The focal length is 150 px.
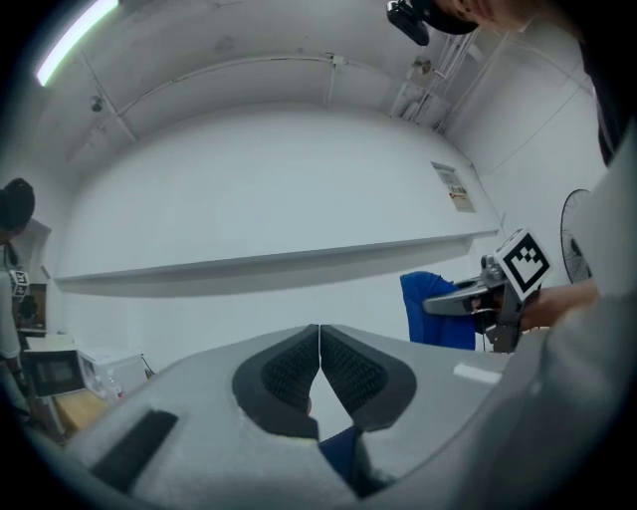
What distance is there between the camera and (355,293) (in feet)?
2.64

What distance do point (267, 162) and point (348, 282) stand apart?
33.57 inches

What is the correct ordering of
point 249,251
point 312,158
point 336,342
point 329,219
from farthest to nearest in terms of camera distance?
1. point 312,158
2. point 329,219
3. point 249,251
4. point 336,342

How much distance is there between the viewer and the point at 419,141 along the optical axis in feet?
3.90

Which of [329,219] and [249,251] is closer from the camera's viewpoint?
[249,251]

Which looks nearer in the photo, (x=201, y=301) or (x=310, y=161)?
(x=201, y=301)

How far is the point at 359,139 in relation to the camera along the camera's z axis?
3.249 ft

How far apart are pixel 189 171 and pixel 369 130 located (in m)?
1.44

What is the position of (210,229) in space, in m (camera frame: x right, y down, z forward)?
(-0.532, -0.116, 0.639)

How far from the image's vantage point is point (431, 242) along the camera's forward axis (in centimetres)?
95.5

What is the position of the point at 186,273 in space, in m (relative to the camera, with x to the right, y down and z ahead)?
(-0.748, 0.114, 0.683)

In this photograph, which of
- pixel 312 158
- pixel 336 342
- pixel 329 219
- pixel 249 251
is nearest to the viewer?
pixel 336 342

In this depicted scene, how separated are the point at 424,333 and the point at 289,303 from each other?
0.65m

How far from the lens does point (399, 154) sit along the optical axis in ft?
3.35

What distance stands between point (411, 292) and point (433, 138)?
224.1cm

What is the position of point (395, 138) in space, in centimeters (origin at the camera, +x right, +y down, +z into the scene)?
(71.0, -106.1, 110.2)

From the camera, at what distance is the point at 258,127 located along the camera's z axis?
900 millimetres

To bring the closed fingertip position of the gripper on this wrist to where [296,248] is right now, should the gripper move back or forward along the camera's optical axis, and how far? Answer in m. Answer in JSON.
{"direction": "forward", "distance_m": 0.561}

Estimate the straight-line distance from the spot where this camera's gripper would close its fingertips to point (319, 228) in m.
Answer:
0.63

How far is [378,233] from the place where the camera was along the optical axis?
0.76m

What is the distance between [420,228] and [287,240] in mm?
787

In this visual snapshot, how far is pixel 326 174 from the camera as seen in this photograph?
823mm

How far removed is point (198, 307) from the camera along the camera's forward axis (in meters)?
0.66

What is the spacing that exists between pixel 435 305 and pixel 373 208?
0.71 metres

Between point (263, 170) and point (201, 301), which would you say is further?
point (263, 170)

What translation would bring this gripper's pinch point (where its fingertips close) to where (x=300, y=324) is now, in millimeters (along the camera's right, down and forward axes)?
(-104, 309, 610)

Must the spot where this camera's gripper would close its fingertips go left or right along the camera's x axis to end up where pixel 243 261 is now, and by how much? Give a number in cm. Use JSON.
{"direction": "left", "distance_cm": 37.4}
